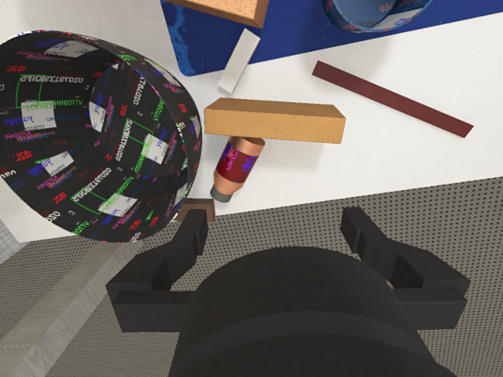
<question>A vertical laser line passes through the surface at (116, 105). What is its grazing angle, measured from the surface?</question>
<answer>Roughly 90 deg.</answer>
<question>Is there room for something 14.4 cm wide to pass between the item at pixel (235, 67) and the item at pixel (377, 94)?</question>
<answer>No.</answer>
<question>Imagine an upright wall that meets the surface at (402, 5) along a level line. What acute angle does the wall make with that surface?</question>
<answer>Roughly 3 deg.</answer>
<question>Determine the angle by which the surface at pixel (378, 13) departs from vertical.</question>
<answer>Roughly 90 deg.</answer>
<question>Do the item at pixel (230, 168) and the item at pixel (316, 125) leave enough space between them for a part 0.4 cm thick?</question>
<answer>Yes.</answer>
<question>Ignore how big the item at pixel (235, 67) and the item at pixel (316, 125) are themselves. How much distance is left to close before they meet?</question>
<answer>Roughly 0.7 cm.</answer>
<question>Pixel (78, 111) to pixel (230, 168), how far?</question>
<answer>Roughly 20.8 cm.</answer>
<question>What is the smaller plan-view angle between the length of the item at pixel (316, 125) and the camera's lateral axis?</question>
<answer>Roughly 3 deg.</answer>
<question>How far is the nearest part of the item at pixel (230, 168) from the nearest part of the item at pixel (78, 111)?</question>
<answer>Roughly 2.4 cm.</answer>
